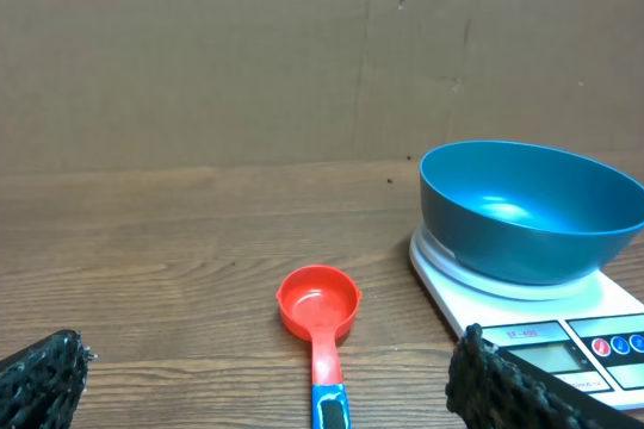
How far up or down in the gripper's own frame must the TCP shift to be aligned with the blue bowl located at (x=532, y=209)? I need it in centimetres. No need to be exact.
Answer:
The up/down move of the end effector in its own frame that lines it up with the blue bowl located at (x=532, y=209) is 9 cm down.
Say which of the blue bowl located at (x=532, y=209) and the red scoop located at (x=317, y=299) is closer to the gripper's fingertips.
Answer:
Should be the red scoop.
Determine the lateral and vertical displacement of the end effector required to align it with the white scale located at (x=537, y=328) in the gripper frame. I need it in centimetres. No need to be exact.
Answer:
Go 20 cm right and 13 cm down.
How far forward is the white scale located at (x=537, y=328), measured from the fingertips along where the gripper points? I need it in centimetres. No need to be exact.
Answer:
About 15 cm.
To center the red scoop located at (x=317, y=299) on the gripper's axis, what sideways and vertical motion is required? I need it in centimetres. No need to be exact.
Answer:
The gripper should go 4 cm right and 14 cm down.
